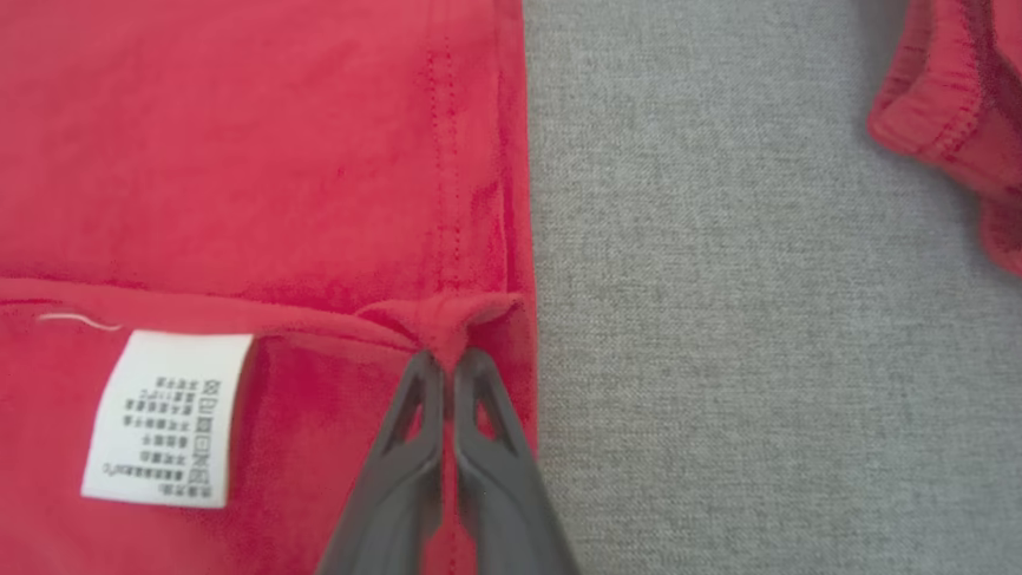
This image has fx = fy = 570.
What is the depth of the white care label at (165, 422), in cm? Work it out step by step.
True size ≈ 3.3 cm
Endpoints: (152, 504), (180, 334)
Size in the image = √((180 - 152)² + (504 - 334)²) = 172 px
Distance from the camera = focal length · true size / size in the image = 570 · 3.3 / 172 = 10.9 cm
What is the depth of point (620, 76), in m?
0.156
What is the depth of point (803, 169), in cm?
14.8
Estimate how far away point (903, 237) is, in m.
0.144
